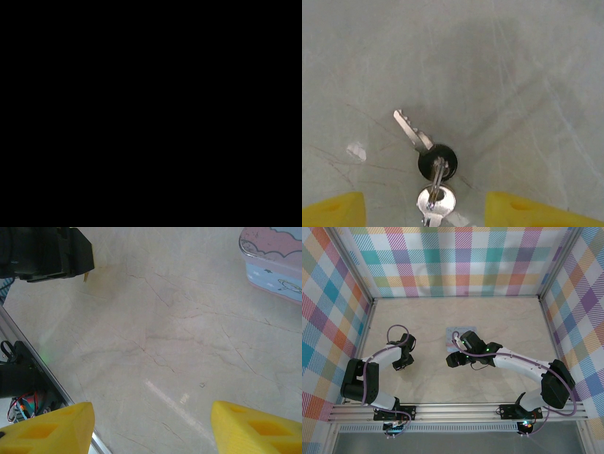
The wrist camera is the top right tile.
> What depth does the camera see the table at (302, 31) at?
roughly 97 millimetres
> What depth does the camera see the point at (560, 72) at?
roughly 95 millimetres
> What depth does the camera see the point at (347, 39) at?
roughly 97 millimetres
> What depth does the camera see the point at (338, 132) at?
roughly 104 millimetres
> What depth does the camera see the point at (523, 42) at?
roughly 94 millimetres
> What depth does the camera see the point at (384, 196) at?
roughly 108 millimetres
